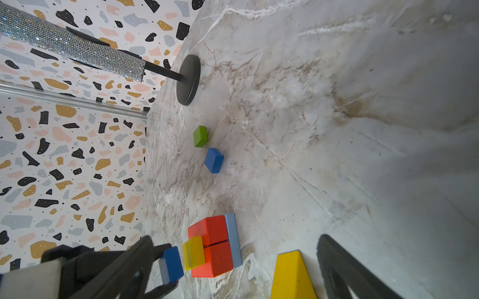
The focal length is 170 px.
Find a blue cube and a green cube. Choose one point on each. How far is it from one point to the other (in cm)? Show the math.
Blue cube: pixel (213, 161), depth ≈ 26.7 cm
Green cube: pixel (200, 135), depth ≈ 31.5 cm
Offset across the image ≈ 5.2 cm
Depth offset = 31.5 - 26.7 = 4.8 cm
Straight-line distance = √(offset across the image² + depth offset²) = √(5.2² + 4.8²) = 7.1 cm
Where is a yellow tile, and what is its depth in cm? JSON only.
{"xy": [193, 251], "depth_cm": 20.1}
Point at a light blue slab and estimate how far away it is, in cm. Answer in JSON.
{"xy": [230, 219], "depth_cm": 23.1}
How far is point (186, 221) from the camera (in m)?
0.362
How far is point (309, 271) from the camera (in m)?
0.148
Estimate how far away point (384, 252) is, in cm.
11.1
